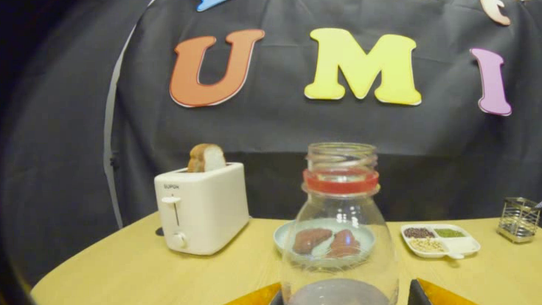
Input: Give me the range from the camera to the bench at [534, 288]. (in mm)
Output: 130 mm.
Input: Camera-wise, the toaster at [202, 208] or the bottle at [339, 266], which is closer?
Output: The bottle.
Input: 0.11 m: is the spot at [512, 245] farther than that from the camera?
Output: Yes.
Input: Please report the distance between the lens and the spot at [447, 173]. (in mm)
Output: 565 mm.
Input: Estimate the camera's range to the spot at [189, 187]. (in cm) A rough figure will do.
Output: 39 cm.
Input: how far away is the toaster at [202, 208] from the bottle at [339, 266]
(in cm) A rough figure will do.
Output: 34 cm.
